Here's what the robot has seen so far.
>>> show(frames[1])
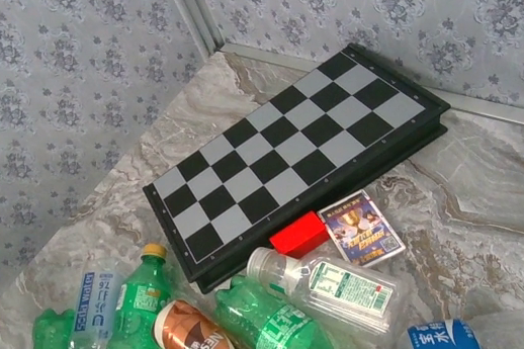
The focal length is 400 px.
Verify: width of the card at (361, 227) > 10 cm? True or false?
False
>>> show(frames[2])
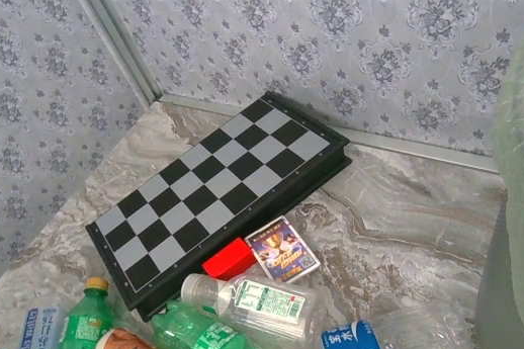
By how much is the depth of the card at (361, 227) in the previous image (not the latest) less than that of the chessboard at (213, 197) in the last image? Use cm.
10.4 cm
